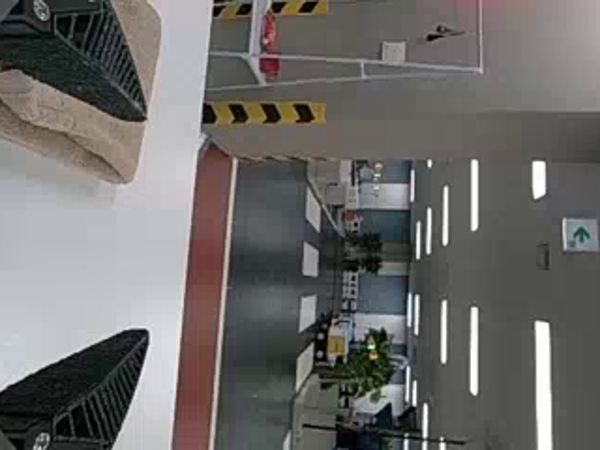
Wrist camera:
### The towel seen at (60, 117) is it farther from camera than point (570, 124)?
no

